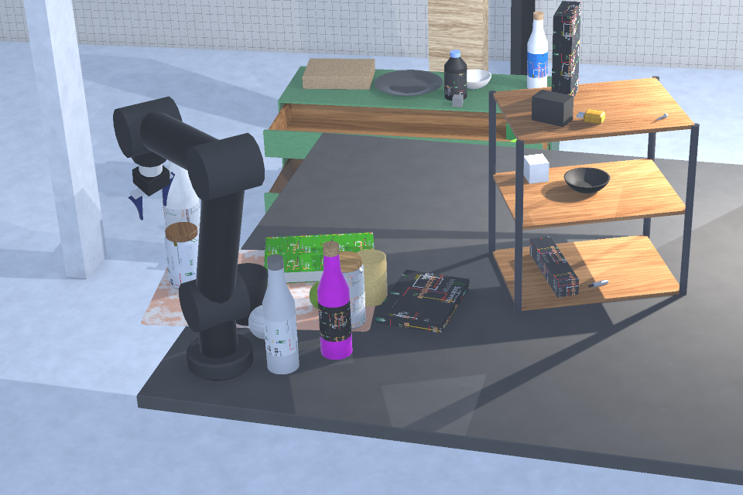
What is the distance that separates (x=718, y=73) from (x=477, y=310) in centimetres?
302.8

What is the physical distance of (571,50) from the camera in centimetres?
281.6

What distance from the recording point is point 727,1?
5.533 metres

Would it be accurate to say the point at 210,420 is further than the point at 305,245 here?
Yes

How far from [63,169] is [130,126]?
1615mm

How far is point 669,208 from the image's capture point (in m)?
2.872

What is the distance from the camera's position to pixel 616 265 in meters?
3.047

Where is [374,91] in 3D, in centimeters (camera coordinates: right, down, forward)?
(1.0, -46.6, 440.6)

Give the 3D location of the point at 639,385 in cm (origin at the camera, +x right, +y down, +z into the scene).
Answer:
(48.6, 25.1, 267.4)

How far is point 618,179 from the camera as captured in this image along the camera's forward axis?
9.821 feet

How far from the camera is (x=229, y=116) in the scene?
5.440 m

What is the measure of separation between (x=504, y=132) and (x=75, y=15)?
2488 mm

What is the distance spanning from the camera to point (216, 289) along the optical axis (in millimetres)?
2650

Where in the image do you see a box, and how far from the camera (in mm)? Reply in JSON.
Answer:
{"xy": [554, 267], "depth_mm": 2977}

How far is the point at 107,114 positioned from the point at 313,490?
2.449 metres

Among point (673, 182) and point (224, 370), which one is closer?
point (224, 370)

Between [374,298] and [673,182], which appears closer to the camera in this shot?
[374,298]

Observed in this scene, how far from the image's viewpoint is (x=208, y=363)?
272.5 centimetres
